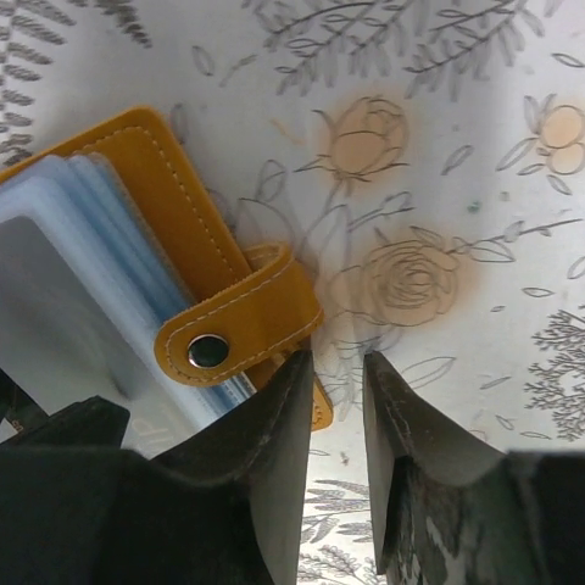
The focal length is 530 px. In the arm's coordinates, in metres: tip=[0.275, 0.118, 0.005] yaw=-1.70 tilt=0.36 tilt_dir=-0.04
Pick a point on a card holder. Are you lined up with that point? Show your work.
Card holder: at (249, 287)
Spot straight below the gripper: (336, 355)
Error right in the image: about -0.019 m
Error up in the image: about 0.031 m
Image right, in the arm's axes = (cos(yaw), sin(yaw)) = (cos(-1.70), sin(-1.70)) = (-0.129, -0.992)
Image up, in the arm's axes = (-sin(yaw), cos(yaw)) = (0.992, -0.129)
Move = error right * image right + error up * image up = -0.019 * (-0.129, -0.992) + 0.031 * (0.992, -0.129) = (0.033, 0.015) m
Goal = tip + move = (0.275, 0.118) + (0.033, 0.015) = (0.308, 0.133) m
Length of the move = sqrt(0.033^2 + 0.015^2) = 0.036 m
Lined up (within 0.02 m)? 0.036 >= 0.02, so no
